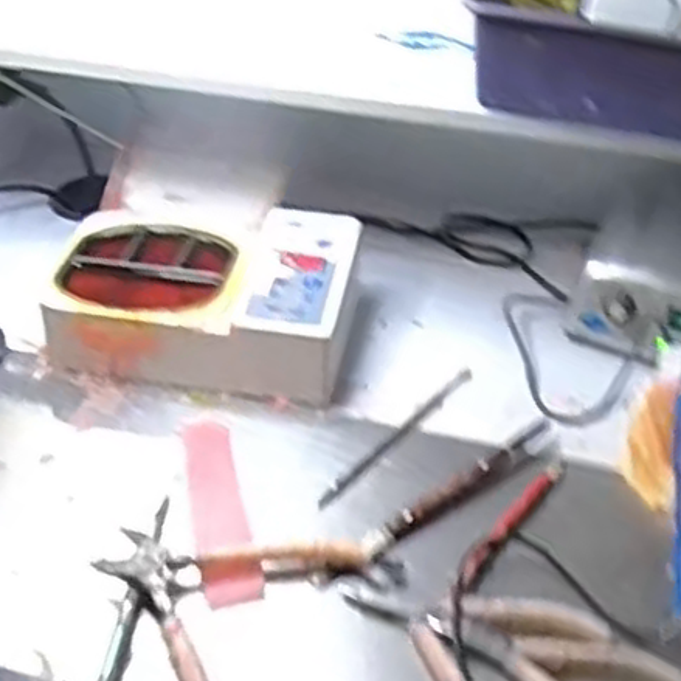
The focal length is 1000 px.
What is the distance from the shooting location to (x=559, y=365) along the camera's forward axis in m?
0.657

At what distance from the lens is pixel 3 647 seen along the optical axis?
496mm

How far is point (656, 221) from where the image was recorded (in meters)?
0.674

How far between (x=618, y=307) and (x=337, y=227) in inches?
7.51

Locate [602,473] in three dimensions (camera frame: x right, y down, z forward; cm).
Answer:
(15.2, 7.6, 58.9)

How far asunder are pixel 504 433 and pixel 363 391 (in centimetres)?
9.3

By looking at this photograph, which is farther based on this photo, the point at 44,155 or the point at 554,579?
the point at 44,155

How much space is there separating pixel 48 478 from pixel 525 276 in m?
0.357

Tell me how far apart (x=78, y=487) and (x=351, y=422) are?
163 millimetres

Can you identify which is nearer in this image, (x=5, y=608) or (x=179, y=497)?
(x=5, y=608)

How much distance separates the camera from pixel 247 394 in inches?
24.84

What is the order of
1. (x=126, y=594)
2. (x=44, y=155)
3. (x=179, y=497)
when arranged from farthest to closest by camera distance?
(x=44, y=155), (x=179, y=497), (x=126, y=594)

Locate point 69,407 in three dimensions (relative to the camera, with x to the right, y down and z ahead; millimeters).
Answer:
(-167, 39, 627)

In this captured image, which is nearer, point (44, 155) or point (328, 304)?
point (328, 304)

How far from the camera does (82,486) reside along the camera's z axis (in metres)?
0.580

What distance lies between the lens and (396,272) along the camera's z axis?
714 mm

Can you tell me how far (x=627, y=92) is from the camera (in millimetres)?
554

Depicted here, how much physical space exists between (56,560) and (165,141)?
1.152ft

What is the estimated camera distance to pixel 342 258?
2.098 ft

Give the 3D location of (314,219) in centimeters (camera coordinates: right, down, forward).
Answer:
(-1.7, -8.2, 66.7)

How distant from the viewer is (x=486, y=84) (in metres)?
0.570

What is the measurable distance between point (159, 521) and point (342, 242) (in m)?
0.211

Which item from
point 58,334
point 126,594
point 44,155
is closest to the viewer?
point 126,594
